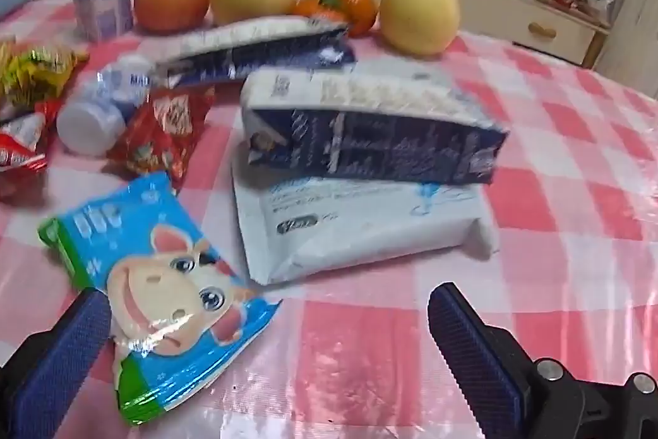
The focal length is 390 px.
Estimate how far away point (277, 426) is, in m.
0.13
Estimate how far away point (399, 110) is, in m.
0.17
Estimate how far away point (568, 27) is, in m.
1.14
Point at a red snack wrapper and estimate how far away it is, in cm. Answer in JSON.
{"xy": [162, 132], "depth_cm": 21.1}
